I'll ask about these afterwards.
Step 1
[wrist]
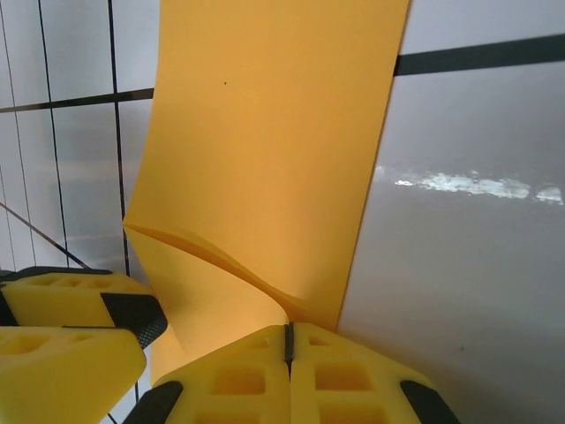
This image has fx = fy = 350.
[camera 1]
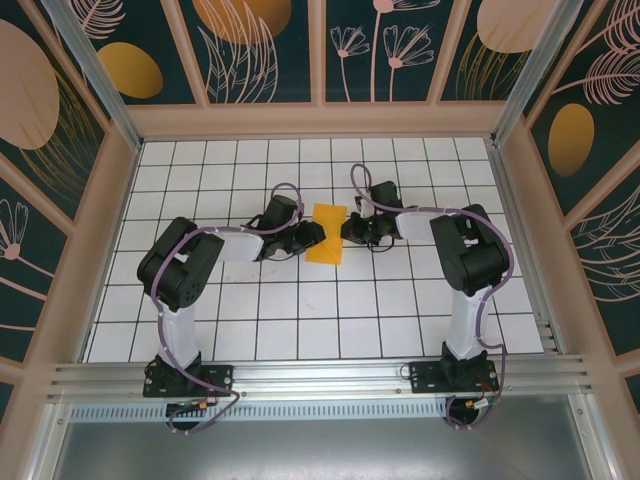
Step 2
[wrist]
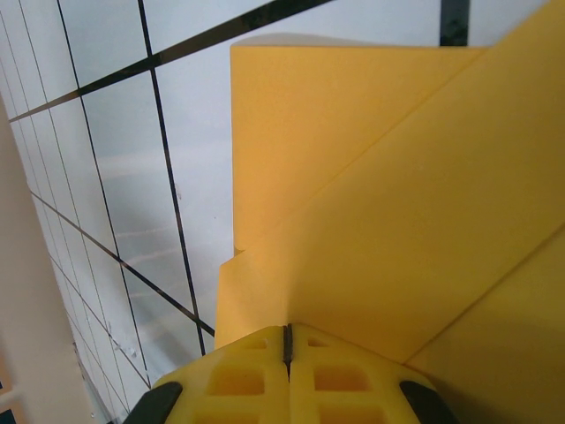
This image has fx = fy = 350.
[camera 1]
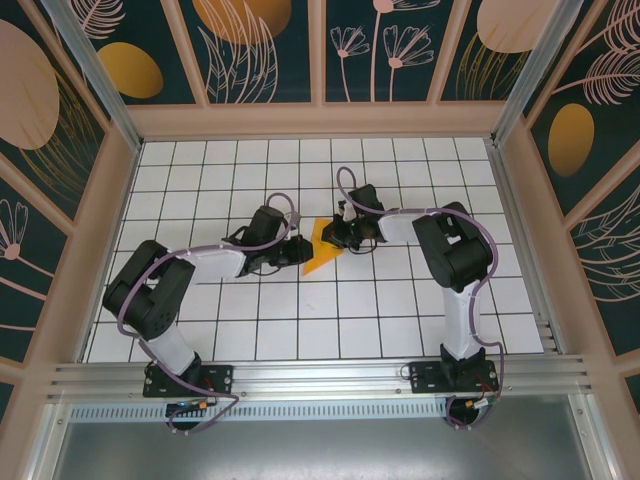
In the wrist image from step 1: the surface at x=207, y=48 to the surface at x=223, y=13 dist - 1.2 cm
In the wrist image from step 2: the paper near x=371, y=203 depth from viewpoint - 6.4 cm
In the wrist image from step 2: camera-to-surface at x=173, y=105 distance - 11.3 cm
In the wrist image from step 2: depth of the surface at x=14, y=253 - 53.8 cm
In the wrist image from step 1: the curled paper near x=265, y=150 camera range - 9.8 cm
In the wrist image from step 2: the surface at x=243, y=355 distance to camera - 7.3 cm
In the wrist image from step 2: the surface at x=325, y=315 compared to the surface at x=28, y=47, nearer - the surface at x=325, y=315
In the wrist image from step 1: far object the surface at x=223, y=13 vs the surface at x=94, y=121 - the surface at x=94, y=121
